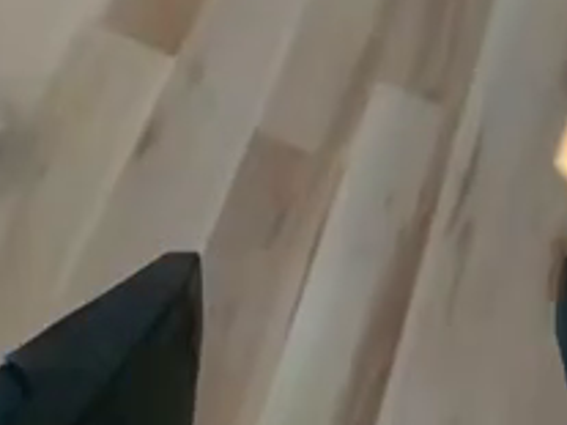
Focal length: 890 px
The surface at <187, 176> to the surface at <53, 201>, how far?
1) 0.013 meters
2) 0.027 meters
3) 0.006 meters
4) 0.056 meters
4

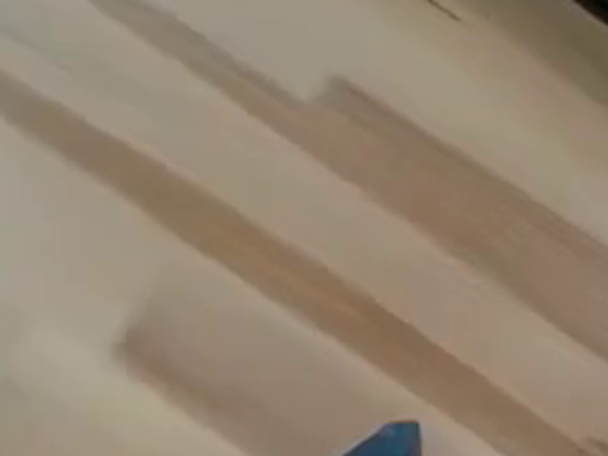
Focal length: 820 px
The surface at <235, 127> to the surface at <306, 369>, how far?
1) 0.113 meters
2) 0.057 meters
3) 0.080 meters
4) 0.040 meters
3

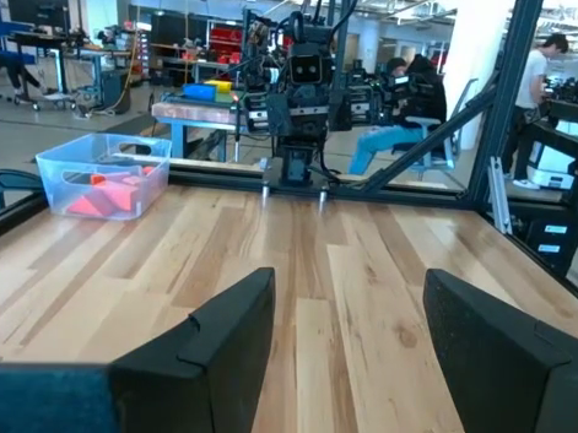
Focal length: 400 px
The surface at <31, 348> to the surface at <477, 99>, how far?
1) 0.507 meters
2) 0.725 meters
2

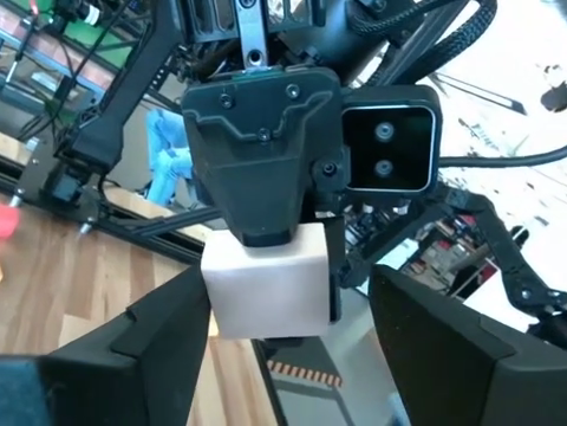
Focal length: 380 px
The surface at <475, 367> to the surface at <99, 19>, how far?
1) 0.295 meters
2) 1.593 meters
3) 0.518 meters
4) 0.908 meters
2

